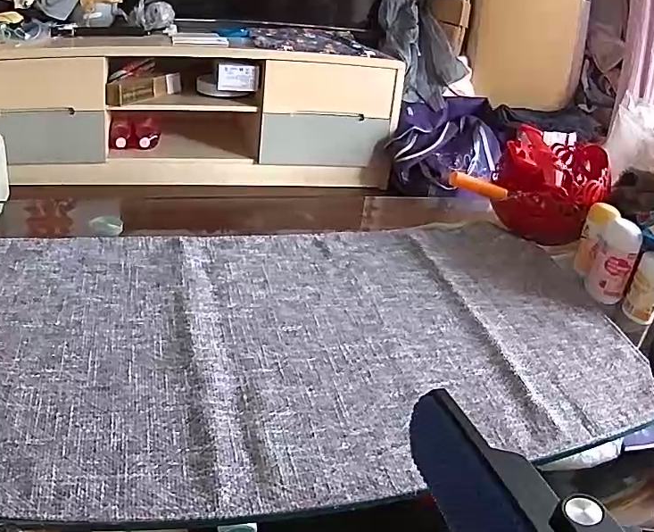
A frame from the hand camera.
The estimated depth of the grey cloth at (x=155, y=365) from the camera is 455 mm.
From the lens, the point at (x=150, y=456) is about 368 mm away.
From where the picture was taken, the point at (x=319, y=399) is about 456 mm away.
